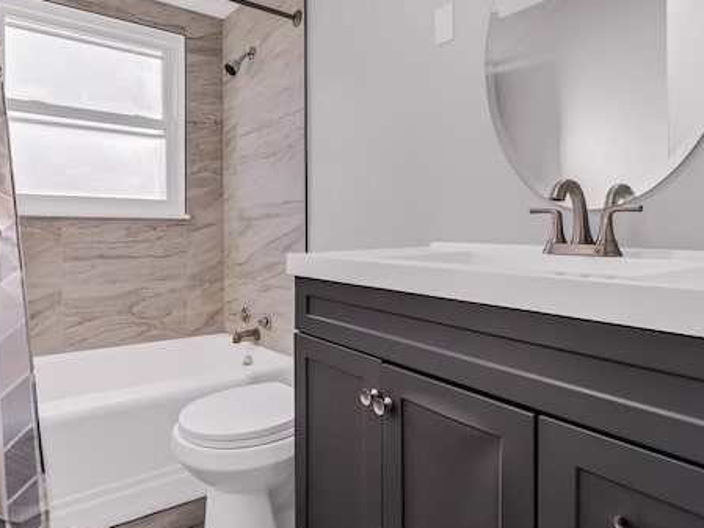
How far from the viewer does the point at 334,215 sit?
7.04ft

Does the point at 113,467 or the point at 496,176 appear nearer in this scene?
the point at 496,176

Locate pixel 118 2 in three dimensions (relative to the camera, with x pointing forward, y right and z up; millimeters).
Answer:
(2467, -1190, 1334)

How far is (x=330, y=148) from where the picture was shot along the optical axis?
2.14m

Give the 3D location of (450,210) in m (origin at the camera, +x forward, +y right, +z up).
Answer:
(1.66, 0.31, 0.17)

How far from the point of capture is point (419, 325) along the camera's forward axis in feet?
3.23

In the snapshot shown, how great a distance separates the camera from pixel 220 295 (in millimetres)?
2929

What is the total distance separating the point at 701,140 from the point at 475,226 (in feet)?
1.92

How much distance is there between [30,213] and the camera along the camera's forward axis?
2264mm

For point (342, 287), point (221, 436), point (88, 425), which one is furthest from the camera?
point (88, 425)

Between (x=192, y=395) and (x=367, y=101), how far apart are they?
4.35 ft

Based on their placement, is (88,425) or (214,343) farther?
(214,343)

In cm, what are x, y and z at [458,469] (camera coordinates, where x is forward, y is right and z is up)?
(91, 18, -35)

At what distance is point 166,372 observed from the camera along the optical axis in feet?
8.77

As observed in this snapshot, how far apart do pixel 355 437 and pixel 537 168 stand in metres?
0.86

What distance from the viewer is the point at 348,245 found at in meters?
2.08

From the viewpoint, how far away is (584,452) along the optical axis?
74cm

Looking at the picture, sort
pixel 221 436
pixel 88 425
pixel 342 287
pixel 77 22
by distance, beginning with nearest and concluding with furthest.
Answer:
pixel 342 287 → pixel 221 436 → pixel 88 425 → pixel 77 22

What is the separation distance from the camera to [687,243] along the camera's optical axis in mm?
1190

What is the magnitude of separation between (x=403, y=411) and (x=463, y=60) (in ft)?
3.66

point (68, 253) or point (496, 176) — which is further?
point (68, 253)

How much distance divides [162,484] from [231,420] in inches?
24.2

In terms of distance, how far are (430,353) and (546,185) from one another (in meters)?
0.70
